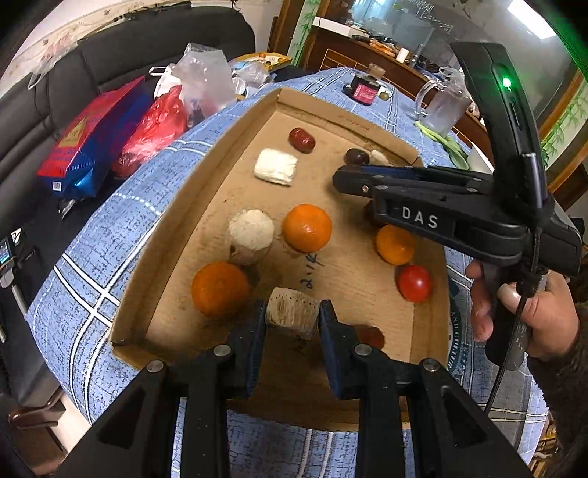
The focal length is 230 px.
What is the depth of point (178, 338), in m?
0.115
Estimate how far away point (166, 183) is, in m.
0.153
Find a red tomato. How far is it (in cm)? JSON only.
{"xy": [413, 279], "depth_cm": 16.1}
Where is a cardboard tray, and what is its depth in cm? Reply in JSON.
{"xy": [158, 321], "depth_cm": 11.6}
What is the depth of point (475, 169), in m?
0.359
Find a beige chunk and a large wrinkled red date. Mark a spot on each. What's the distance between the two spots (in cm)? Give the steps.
Beige chunk: pixel (293, 311), depth ≈ 10.5 cm
Large wrinkled red date: pixel (298, 138), depth ≈ 20.8 cm
Offset in the image plane ≈ 14.0 cm
Depth offset = 20.8 − 10.5 = 10.3 cm
Straight-line distance = √(offset in the image plane² + depth offset²) = √(14.0² + 10.3²) = 17.4 cm
